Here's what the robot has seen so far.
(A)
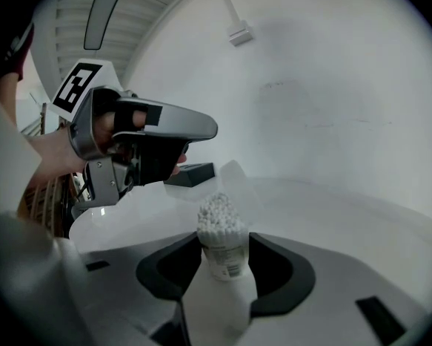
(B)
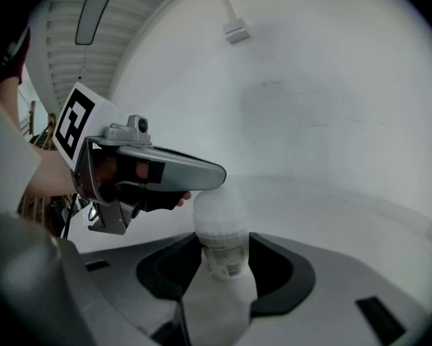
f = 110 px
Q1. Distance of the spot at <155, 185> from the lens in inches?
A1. 3.7 in.

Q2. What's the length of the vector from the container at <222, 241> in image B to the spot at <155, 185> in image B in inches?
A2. 2.9 in.

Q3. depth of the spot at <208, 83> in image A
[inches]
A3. 16.4 in.

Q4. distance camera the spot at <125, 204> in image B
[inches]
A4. 4.1 in.

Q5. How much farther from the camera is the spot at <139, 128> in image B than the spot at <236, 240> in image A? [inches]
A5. 1.5 in.

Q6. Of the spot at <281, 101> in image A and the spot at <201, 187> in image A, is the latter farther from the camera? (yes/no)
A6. Yes.

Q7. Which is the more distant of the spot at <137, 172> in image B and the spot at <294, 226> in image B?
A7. The spot at <294, 226> in image B.

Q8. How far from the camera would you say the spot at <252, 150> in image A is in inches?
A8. 15.1 in.

